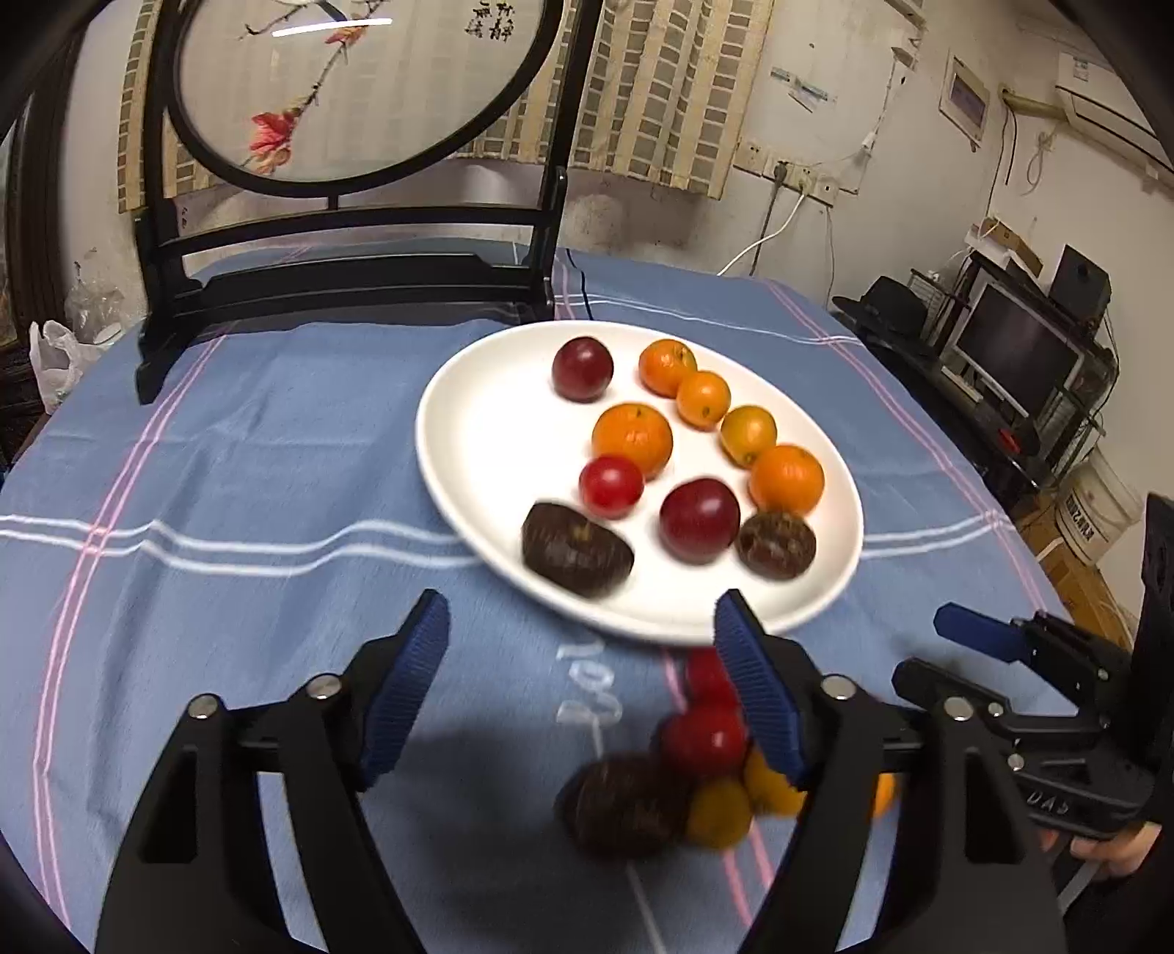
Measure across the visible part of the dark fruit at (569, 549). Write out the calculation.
Physical size ≈ 4.5 cm
Opposite edges: (523, 523), (623, 581)
Size in pixels = √((623 - 523)² + (581 - 523)²) = 116 px
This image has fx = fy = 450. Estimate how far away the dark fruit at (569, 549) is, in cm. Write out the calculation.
Distance = focal length · physical size / size in pixels = 450 · 4.5 / 116 = 17.5 cm
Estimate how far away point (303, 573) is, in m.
0.170
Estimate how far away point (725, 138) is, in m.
0.692
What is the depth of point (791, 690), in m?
0.073
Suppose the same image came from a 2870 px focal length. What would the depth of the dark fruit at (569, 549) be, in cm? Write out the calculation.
Distance = focal length · physical size / size in pixels = 2870 · 4.5 / 116 = 111.3 cm
